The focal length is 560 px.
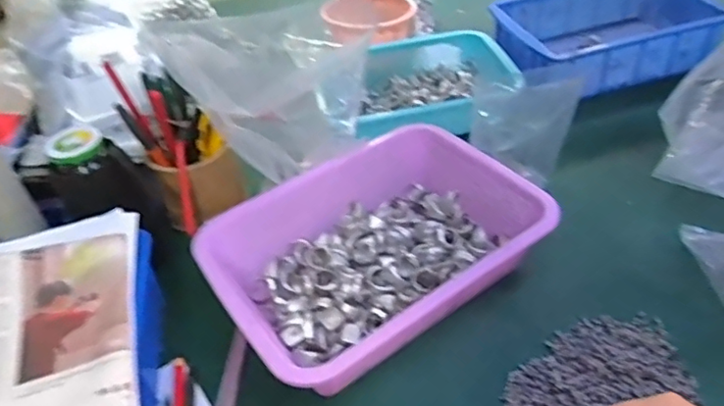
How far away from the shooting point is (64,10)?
28.40 inches

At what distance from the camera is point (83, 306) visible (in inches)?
18.04

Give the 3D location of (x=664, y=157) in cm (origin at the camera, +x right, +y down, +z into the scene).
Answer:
(35.5, -5.3, 64.7)

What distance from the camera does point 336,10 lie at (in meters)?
0.864

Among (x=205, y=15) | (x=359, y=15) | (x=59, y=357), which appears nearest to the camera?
(x=59, y=357)

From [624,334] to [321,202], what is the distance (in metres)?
0.327

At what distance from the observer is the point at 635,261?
0.570 meters

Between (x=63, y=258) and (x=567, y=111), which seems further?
(x=567, y=111)

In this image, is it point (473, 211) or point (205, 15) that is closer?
point (473, 211)

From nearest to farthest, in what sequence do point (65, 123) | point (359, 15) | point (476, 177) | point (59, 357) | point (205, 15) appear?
point (59, 357) → point (476, 177) → point (65, 123) → point (359, 15) → point (205, 15)

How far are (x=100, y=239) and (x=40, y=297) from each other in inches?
2.57

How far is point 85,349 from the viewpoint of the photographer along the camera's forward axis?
43.2 centimetres

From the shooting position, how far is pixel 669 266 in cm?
55.2

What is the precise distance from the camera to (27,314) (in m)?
0.454

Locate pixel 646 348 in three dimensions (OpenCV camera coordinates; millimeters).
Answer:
(246, 126, 481)

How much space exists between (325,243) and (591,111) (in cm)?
40.7

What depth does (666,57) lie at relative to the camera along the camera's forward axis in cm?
74.0

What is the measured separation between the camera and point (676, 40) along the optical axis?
0.715m

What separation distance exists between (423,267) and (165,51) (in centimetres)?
31.1

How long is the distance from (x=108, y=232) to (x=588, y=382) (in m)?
0.436

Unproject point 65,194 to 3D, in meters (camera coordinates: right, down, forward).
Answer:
(-0.276, -0.008, 0.533)

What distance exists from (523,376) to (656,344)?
120 mm

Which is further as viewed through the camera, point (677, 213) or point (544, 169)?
point (544, 169)
